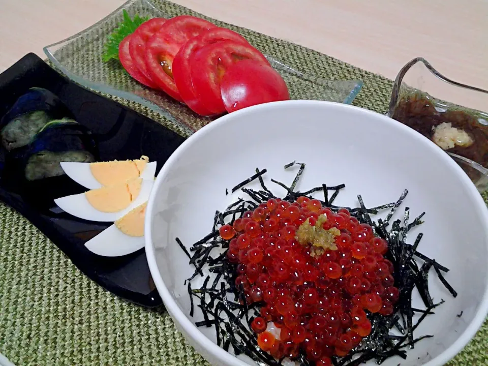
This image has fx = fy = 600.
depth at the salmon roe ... 27 centimetres
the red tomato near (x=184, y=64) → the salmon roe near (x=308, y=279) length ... 19 centimetres
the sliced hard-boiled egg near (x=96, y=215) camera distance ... 35 centimetres
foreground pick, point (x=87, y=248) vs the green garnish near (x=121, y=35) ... point (x=87, y=248)
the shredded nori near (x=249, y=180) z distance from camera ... 33 centimetres
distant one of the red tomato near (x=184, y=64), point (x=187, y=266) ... the red tomato near (x=184, y=64)
